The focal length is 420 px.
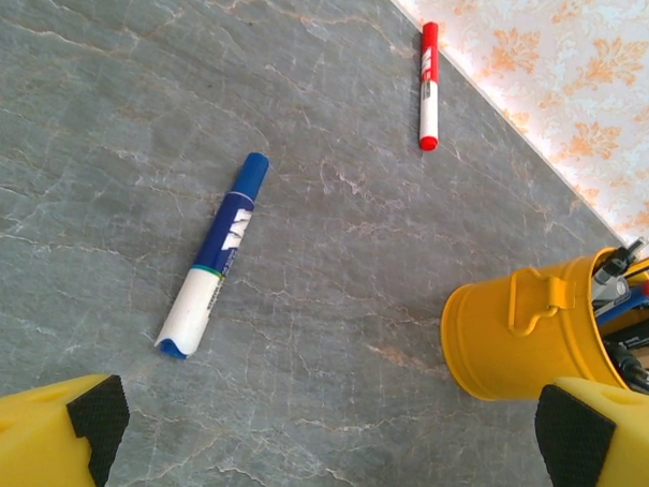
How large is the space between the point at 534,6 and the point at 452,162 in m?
0.177

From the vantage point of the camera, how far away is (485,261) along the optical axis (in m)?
0.374

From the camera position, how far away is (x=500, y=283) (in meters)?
0.296

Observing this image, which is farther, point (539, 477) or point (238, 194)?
point (539, 477)

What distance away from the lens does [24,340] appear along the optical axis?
0.621 feet

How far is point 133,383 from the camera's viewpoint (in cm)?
20.7

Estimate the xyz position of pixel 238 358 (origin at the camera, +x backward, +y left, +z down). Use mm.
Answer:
(-237, 48, 65)

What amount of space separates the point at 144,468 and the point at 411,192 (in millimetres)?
263

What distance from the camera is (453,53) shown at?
0.464 m

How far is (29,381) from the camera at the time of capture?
18.6 centimetres

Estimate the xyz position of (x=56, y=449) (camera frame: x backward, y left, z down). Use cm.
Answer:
(-7.3, 4.6, 3.6)

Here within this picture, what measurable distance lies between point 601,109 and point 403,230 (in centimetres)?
29.8

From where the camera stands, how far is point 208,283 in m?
0.220

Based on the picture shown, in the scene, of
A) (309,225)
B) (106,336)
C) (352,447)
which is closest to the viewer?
(106,336)

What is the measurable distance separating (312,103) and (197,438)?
0.238m

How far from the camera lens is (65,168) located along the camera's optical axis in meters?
0.218

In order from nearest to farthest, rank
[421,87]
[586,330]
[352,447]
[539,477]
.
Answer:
[586,330] → [352,447] → [539,477] → [421,87]

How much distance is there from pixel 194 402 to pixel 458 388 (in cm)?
19.5

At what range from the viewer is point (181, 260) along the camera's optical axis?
23.6 cm

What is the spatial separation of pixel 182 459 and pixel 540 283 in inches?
8.86

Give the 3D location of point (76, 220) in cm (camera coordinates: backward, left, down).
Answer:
(-21.4, 12.6, -1.2)

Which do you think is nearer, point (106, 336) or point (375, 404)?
point (106, 336)

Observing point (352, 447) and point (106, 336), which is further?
point (352, 447)
